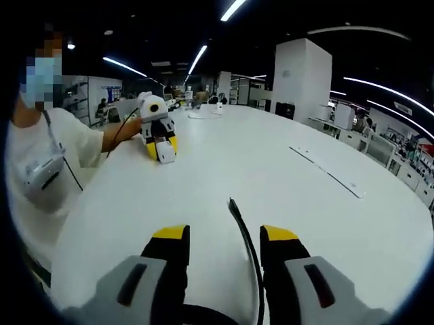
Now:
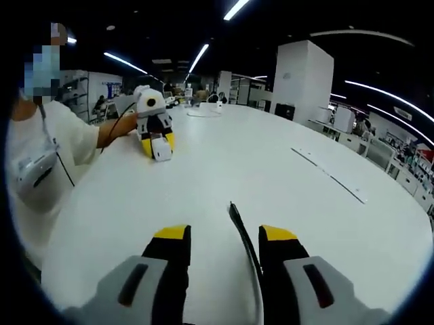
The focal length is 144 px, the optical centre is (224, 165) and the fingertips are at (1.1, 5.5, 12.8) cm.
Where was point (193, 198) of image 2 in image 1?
[196, 196]
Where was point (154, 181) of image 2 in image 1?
[159, 182]
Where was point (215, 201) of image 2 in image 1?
[217, 200]
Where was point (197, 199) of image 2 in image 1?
[200, 197]
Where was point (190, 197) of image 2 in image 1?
[193, 195]
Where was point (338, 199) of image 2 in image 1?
[335, 195]
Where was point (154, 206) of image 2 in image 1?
[159, 205]
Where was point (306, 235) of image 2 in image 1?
[306, 233]
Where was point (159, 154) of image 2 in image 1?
[164, 156]
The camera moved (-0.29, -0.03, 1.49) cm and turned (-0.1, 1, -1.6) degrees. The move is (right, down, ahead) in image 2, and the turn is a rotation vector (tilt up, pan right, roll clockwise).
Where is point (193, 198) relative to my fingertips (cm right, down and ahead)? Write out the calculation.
Same point in image 1: (196, 196)
Lens distortion: small
With the camera's turn undone = (196, 196) rotated by (0.1, -1, 1.6) degrees = (193, 195)
Shift in y = 195 - 198 = -3 px, too small to triangulate
Depth ~ 19.3 cm
Right of the camera ~ -4.3 cm
Down from the camera ~ 4.7 cm
From the fingertips = (right, down, depth) - fingertips = (-4.3, 4.7, 19.3) - (1.1, 5.5, 12.8) = (-5.4, -0.8, 6.5) cm
Between the fingers? no
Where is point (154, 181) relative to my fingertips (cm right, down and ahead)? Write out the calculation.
Same point in image 1: (159, 182)
Lens distortion: small
With the camera's turn undone = (159, 182) rotated by (0.1, -1, 1.6) degrees = (156, 180)
Shift in x = 156 - 154 = 2 px, too small to triangulate
Depth ~ 21.5 cm
Right of the camera ~ -11.4 cm
Down from the camera ~ 2.6 cm
From the fingertips = (right, down, depth) - fingertips = (-11.4, 2.6, 21.5) - (1.1, 5.5, 12.8) = (-12.5, -2.9, 8.7) cm
Between the fingers? no
